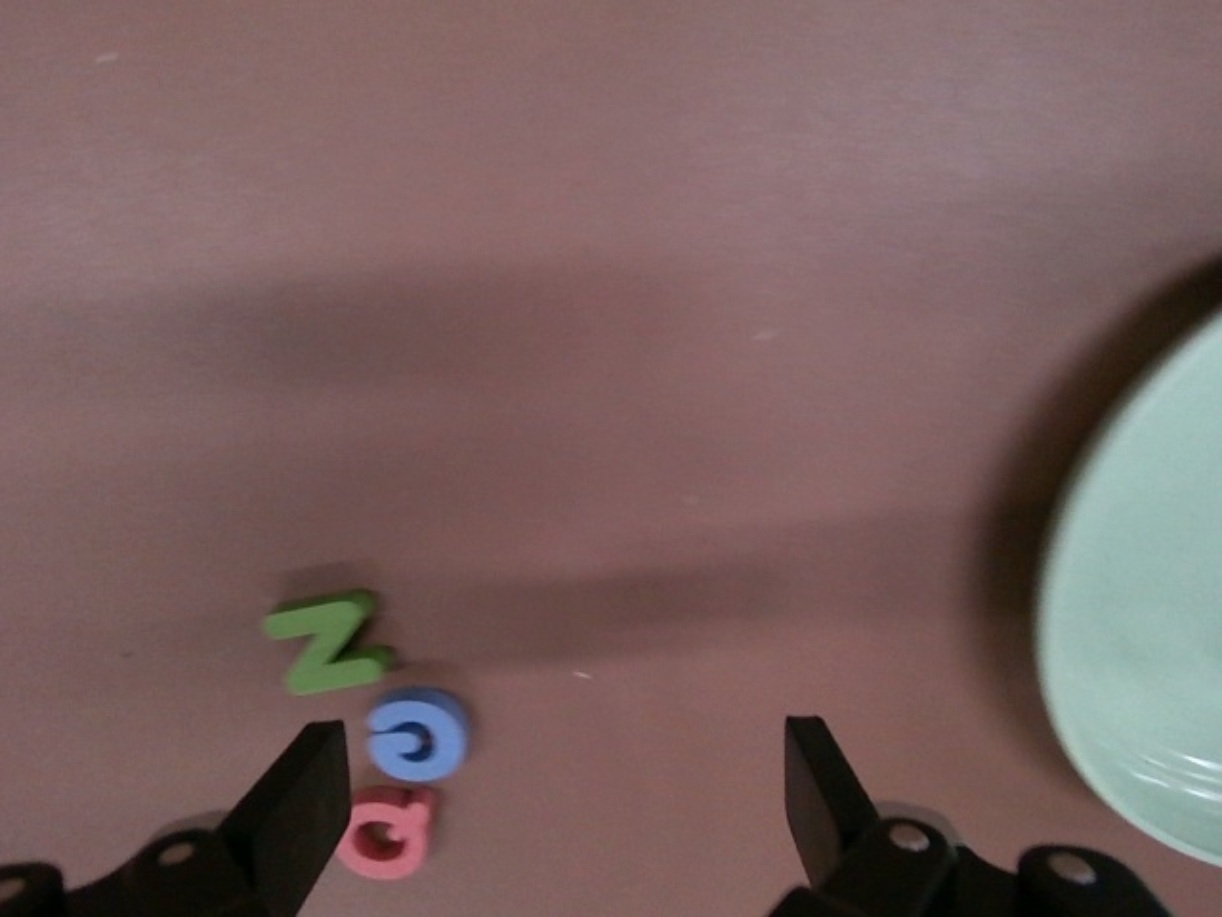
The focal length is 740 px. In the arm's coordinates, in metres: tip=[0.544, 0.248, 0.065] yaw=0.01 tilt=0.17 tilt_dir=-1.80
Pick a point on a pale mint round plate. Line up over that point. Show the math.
Pale mint round plate: pixel (1131, 591)
Where the gripper would land: (586, 591)
Error right in the image ~ 0.165 m
Error up in the image ~ 0.001 m
Image right, in the arm's axes = (cos(yaw), sin(yaw)) = (cos(0.01), sin(0.01)) = (1.000, 0.010)
Image up, in the arm's axes = (-sin(yaw), cos(yaw)) = (-0.010, 1.000)
Move = error right * image right + error up * image up = 0.165 * (1.000, 0.010) + 0.001 * (-0.010, 1.000) = (0.165, 0.003) m
Target = tip + move = (0.544, 0.248) + (0.165, 0.003) = (0.709, 0.251) m
Length of the move = sqrt(0.165**2 + 0.003**2) = 0.165 m
Lined up already (within 0.02 m)? 0.165 >= 0.02, so no
